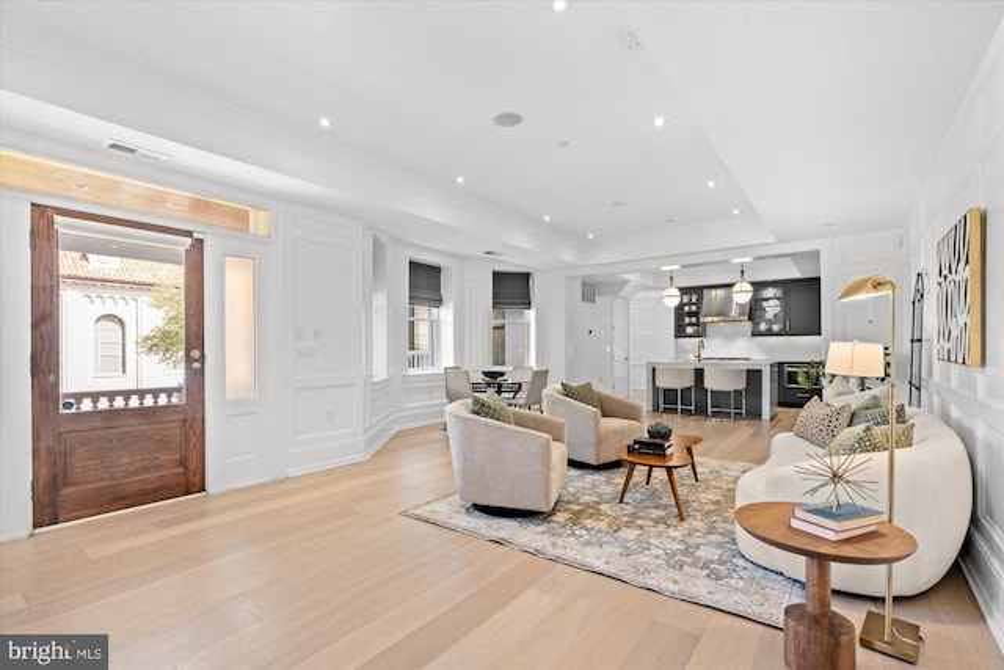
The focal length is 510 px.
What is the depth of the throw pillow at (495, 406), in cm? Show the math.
Edge pixels: (471, 403), (512, 414)
True span ≈ 31.8 cm
Span in pixels = √((512 − 471)² + (414 − 403)²) = 42 px
Depth = focal length × true span ÷ span in pixels = 510 × 31.8 ÷ 42 = 386.1 cm
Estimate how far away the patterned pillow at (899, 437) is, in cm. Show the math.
Edge pixels: (873, 433), (914, 429)
True span ≈ 22.3 cm
Span in pixels = √((914 − 873)² + (433 − 429)²) = 41 px
Depth = focal length × true span ÷ span in pixels = 510 × 22.3 ÷ 41 = 277.4 cm
